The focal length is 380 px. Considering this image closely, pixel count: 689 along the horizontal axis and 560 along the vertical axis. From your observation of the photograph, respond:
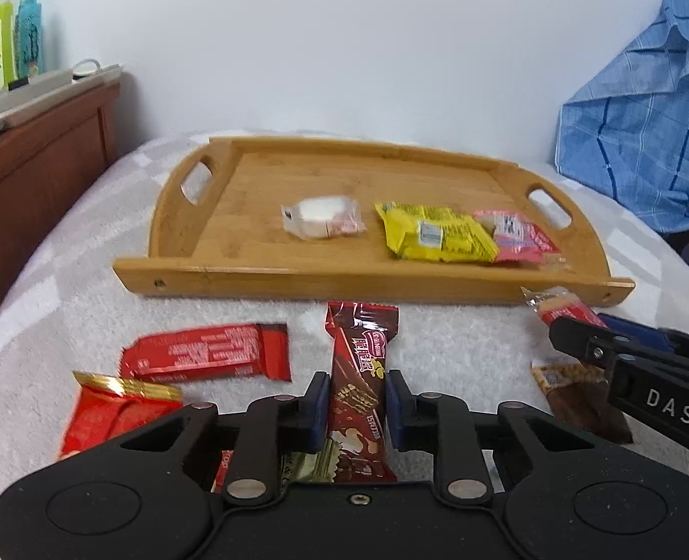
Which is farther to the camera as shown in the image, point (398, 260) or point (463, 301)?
point (398, 260)

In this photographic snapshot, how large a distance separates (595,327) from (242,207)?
27.4cm

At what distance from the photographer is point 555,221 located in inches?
13.90

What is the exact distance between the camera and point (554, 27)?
1.652 ft

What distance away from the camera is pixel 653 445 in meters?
0.163

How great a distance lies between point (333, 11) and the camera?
1.622 feet

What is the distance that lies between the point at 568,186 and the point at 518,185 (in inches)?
8.95

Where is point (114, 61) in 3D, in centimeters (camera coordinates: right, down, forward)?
(-40.8, -38.4, 48.6)

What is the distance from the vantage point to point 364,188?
35.7 cm

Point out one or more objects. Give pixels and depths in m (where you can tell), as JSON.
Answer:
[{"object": "white snack", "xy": [323, 216], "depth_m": 0.271}, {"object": "dark red wafer bar", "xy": [359, 375], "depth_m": 0.153}, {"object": "pink pack", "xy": [522, 234], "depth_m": 0.267}, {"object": "wooden cabinet", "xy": [34, 168]}, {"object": "blue checked cloth", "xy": [674, 113]}, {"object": "wooden tray", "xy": [311, 276], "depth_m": 0.219}]

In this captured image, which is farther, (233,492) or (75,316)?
(75,316)

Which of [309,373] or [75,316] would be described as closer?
[309,373]

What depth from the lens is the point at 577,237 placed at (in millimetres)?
292

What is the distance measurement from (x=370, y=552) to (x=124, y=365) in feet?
0.596

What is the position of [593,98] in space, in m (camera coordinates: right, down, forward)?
(0.494, -0.371, 0.568)

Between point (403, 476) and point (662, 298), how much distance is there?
1.118ft

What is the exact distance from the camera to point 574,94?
0.588m

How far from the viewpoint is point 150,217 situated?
12.42 inches
